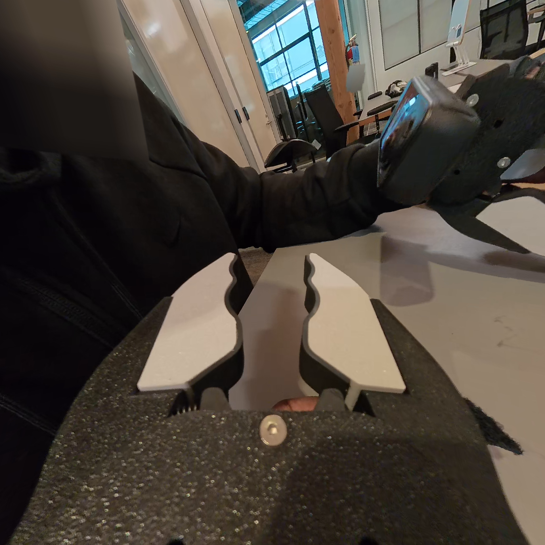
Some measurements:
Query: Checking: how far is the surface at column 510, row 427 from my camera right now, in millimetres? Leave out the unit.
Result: 116
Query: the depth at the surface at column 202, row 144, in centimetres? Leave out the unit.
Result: 32.5
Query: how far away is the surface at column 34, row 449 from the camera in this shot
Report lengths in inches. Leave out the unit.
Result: 5.6
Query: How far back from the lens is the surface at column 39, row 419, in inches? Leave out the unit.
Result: 5.8
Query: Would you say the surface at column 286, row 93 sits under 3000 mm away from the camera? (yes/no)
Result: Yes.
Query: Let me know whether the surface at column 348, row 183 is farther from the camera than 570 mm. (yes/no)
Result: No.
